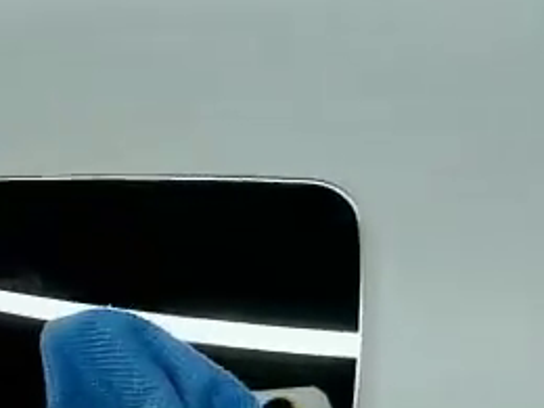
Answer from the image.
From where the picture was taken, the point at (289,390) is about 12.6 centimetres away.
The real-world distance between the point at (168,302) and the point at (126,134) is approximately 7.6 centimetres.
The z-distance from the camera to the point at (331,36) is 20.4 centimetres.
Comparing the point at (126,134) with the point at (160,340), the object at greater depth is the point at (126,134).
